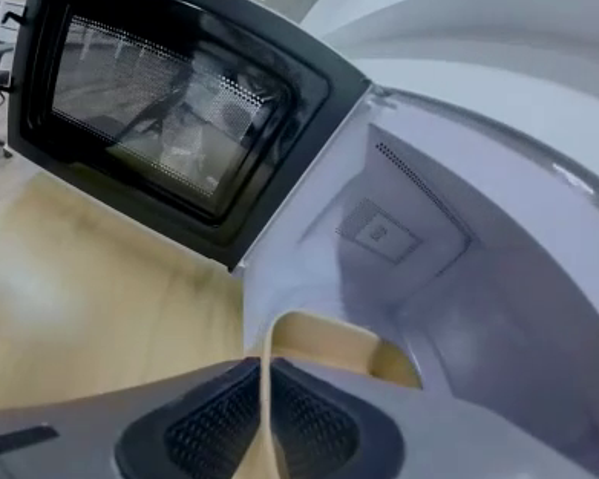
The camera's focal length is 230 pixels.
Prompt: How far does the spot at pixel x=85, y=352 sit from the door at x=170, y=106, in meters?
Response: 0.223 meters

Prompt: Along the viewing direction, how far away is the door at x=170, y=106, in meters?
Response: 0.173 meters

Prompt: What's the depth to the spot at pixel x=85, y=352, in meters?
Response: 0.121 meters

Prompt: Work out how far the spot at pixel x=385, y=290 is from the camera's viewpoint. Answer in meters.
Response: 0.348 meters

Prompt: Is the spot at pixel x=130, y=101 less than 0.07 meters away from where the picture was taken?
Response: no

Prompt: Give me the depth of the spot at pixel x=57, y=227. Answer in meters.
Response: 0.163 meters

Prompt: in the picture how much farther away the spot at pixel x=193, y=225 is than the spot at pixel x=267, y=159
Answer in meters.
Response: 0.032 meters

